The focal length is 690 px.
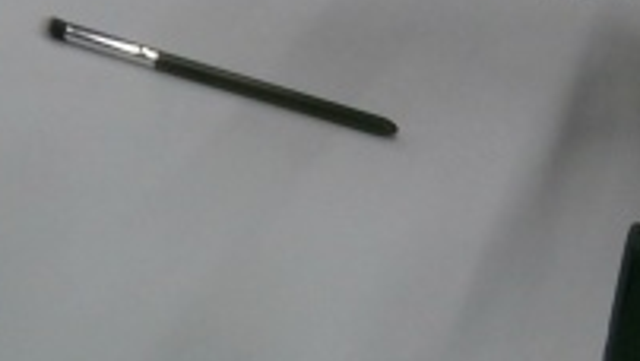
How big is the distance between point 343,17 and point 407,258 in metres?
0.15

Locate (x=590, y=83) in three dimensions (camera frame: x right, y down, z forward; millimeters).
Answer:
(126, -45, 350)

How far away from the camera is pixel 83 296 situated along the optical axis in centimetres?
19.8

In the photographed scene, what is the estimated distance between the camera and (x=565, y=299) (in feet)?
0.81

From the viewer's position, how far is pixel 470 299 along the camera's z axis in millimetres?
235

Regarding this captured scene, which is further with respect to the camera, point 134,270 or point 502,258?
point 502,258

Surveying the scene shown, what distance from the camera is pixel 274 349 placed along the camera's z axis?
20.2cm

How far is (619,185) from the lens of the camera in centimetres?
29.8

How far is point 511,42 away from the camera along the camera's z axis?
361 mm

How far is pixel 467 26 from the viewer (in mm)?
362

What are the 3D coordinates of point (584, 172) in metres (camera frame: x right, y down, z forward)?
(0.106, -0.003, 0.299)

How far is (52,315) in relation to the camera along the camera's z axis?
190 mm

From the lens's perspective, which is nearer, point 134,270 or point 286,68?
point 134,270

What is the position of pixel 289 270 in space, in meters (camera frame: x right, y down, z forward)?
(-0.010, 0.030, 0.225)

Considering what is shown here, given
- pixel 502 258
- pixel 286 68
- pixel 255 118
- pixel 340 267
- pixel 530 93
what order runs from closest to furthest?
1. pixel 340 267
2. pixel 502 258
3. pixel 255 118
4. pixel 286 68
5. pixel 530 93

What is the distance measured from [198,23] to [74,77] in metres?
0.07

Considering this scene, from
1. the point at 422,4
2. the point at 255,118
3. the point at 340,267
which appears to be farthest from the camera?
the point at 422,4

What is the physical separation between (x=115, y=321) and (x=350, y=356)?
0.07 m

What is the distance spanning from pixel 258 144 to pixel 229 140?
11 millimetres

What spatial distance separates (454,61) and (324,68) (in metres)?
0.07

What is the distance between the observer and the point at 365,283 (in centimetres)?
22.9

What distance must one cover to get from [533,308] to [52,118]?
7.20 inches

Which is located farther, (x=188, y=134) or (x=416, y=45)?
(x=416, y=45)
